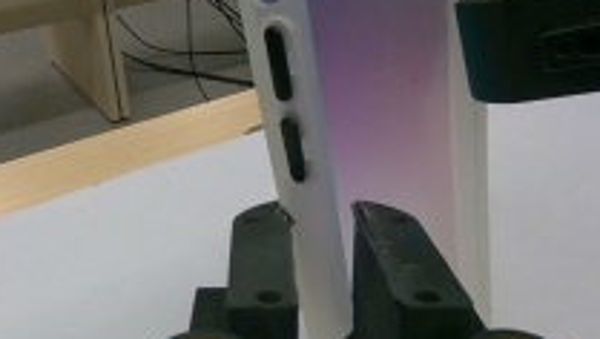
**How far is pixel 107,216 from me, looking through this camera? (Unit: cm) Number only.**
38.5

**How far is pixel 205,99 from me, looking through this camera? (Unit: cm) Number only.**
200.3

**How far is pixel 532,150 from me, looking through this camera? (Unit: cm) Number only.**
46.9

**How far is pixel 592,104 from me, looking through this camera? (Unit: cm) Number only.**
53.3

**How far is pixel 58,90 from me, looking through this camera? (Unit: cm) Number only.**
213.5

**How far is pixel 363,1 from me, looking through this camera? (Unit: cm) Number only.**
12.2

